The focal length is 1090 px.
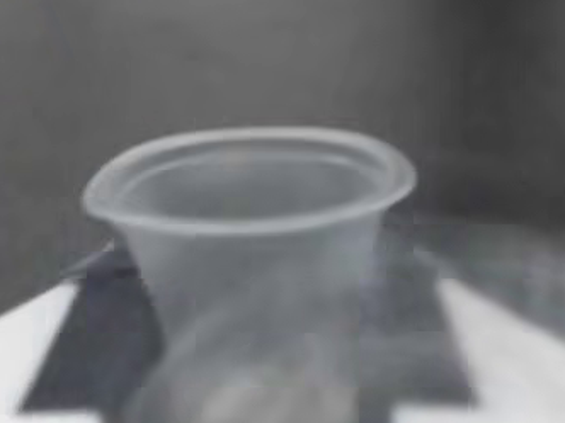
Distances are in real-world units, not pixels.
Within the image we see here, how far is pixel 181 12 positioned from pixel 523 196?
0.151 metres

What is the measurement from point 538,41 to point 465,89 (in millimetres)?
35

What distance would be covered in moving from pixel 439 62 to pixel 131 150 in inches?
4.00

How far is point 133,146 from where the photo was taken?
12.91 inches

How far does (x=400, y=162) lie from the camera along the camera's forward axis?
31.0cm

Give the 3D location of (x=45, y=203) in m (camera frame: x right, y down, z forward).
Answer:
(-0.068, -0.002, 0.310)

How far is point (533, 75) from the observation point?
0.337m

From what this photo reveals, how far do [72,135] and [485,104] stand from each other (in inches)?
4.97

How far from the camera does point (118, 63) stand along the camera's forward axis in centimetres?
36.4

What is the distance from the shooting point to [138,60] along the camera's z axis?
0.365m

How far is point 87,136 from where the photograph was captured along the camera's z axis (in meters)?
0.334

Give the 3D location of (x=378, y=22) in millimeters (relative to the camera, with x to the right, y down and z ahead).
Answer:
(32, -63, 369)

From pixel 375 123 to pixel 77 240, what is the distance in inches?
3.75

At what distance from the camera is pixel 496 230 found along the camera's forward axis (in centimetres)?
28.5

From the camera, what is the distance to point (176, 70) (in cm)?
35.8

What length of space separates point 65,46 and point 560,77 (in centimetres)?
16.6

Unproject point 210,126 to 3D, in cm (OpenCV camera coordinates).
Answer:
(-2.2, -2.6, 33.2)

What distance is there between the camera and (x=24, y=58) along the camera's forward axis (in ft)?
1.224
